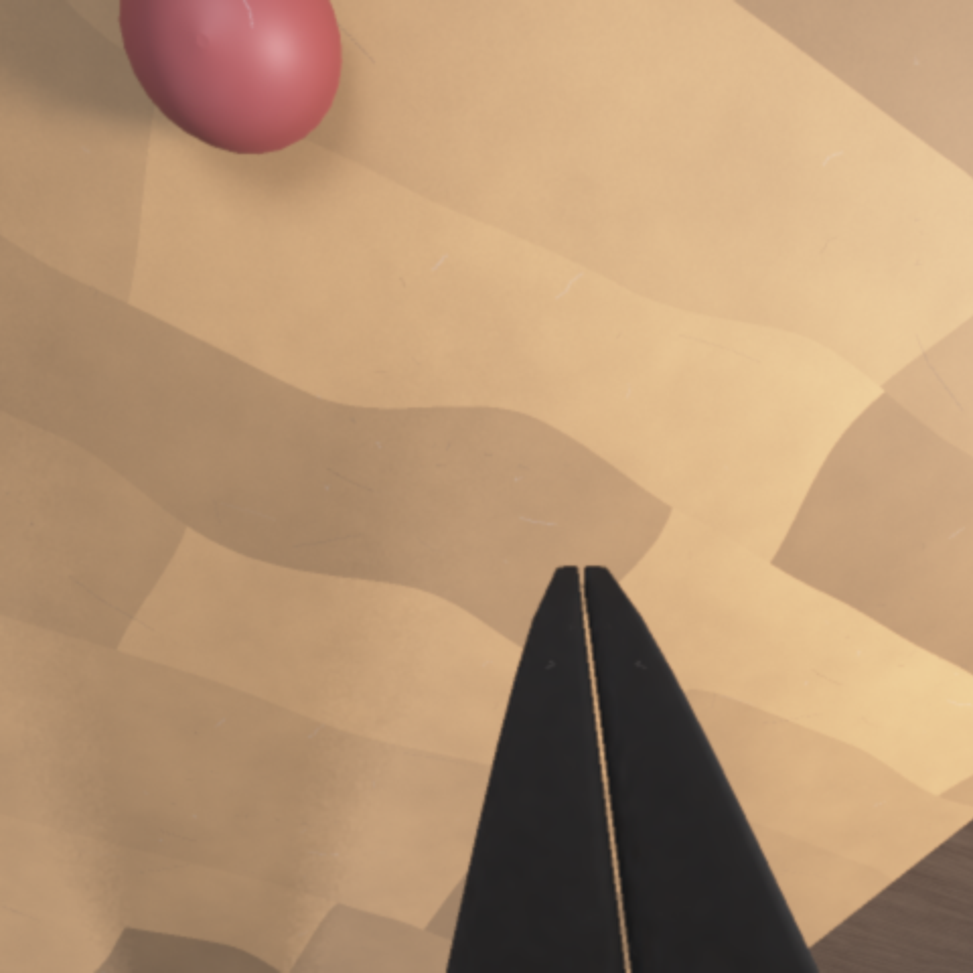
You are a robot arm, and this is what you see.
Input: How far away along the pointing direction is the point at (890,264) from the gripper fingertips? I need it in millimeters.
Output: 97
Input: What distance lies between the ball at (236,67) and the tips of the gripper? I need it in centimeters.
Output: 10.7
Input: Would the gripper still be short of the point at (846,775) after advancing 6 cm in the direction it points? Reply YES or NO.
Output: YES.
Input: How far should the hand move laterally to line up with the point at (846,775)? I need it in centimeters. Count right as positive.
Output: 12.1
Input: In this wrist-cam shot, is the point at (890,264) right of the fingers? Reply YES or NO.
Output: YES.
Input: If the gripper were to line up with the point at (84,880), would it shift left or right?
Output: left
